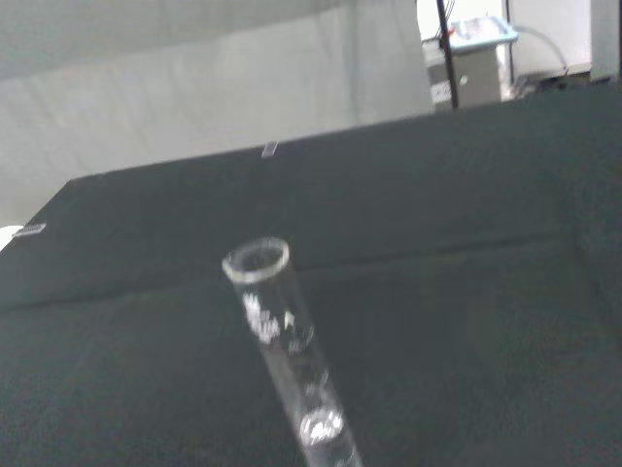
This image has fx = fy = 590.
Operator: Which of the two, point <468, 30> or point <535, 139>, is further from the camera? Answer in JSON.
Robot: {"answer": "point <468, 30>"}
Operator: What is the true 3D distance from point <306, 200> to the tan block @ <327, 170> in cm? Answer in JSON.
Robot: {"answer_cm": null}
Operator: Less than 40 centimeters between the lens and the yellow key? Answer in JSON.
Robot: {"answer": null}
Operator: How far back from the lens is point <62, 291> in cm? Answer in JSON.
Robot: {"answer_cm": 66.5}
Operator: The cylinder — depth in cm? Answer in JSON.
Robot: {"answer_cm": 25.7}
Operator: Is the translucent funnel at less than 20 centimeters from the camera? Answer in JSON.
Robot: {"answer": null}
